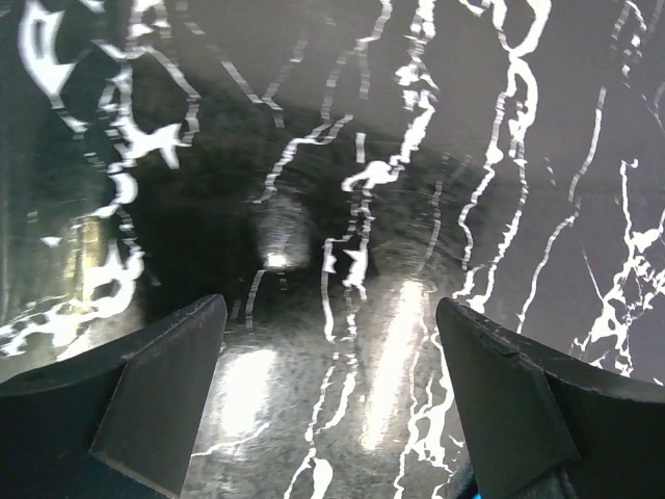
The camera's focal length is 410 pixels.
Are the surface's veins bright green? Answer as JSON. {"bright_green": false, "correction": "the veins are white or pale grey"}
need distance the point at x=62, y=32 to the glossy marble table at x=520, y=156 The real-world distance between the point at x=62, y=32 and the glossy marble table at x=520, y=156 is approximately 7.1 in.
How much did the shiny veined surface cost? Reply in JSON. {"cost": null, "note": "can't tell from the photo"}
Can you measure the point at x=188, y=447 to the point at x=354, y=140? The point at x=188, y=447 and the point at x=354, y=140 are 4.7 in apart.
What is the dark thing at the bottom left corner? A gripper finger
